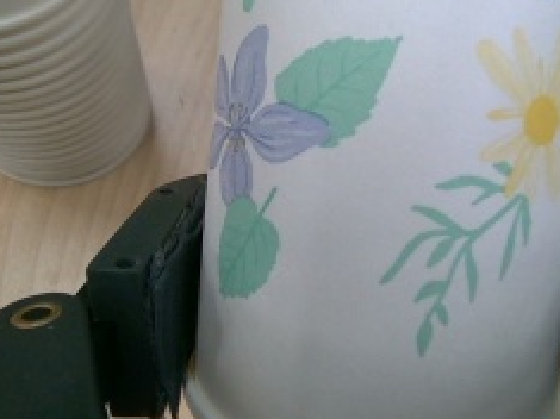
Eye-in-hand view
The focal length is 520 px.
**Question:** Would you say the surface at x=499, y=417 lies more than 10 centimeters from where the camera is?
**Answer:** No

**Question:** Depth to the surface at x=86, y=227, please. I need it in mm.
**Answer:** Roughly 211 millimeters from the viewpoint.

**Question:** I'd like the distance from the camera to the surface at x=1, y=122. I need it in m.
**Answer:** Maybe 0.168 meters.

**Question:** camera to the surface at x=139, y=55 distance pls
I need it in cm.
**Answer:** About 20.0 centimeters.

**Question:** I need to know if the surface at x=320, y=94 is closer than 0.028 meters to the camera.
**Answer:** No

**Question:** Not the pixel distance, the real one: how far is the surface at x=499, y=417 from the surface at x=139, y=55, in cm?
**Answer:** They're about 18.2 centimeters apart.

